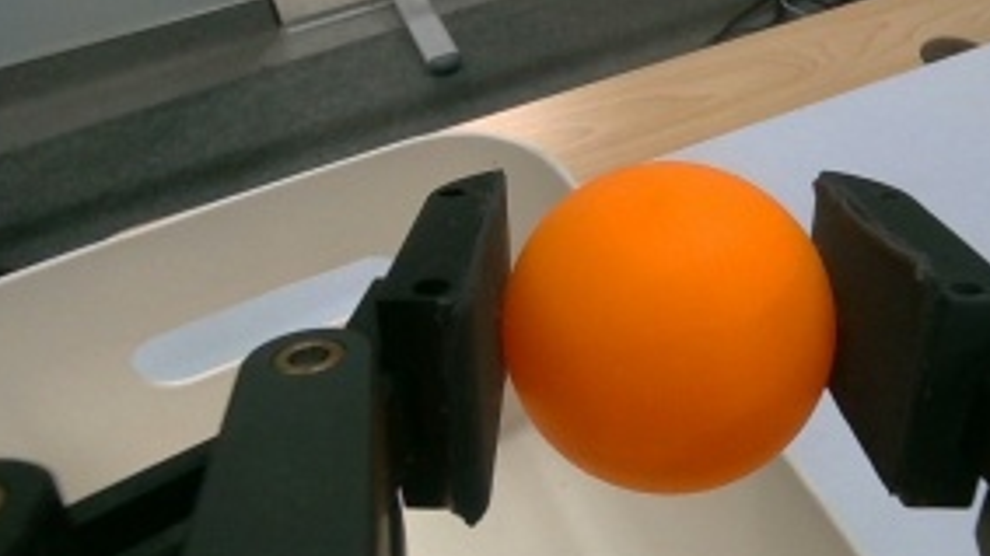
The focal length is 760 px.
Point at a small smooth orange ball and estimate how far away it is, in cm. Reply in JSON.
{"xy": [666, 295], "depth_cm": 9.6}
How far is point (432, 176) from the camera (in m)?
0.225
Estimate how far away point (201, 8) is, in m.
1.590
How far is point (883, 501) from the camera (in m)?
0.305
